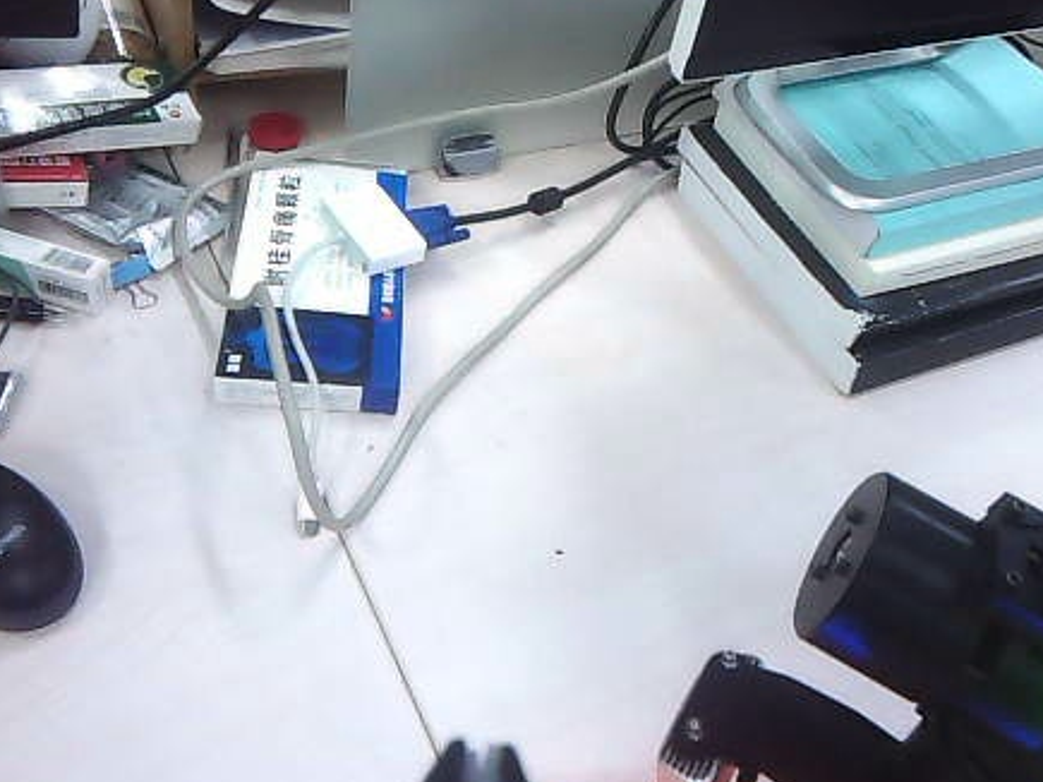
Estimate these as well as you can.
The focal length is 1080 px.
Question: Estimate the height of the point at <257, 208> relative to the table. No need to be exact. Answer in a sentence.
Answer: It's 2 cm up.

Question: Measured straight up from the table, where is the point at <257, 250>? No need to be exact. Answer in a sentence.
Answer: Its height is 2 cm.

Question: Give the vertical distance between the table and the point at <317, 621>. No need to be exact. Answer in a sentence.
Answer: It's 0 cm up.

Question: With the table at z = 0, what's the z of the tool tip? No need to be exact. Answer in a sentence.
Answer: I'd estimate 38 cm.

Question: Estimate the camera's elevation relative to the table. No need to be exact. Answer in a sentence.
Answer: It's 48 cm up.

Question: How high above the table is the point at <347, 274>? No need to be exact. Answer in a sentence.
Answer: Its height is 2 cm.

